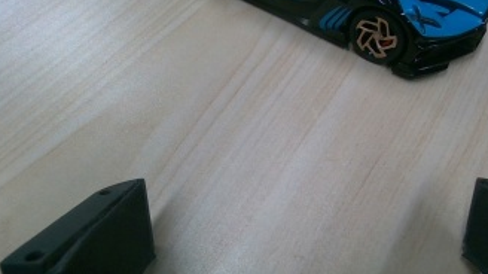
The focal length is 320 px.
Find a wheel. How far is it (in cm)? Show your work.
Pixel: (377, 33)
Edges: (350, 37), (405, 37)
Apparent size = 405 - 350 = 55 px
Physical size ≈ 2.2 cm
Depth = focal length × physical size / apparent size = 320 × 2.2 / 55 = 12.8 cm
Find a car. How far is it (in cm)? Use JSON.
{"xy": [409, 30], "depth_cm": 11.3}
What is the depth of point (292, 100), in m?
0.12
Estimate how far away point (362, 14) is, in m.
0.12
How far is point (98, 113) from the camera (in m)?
0.12
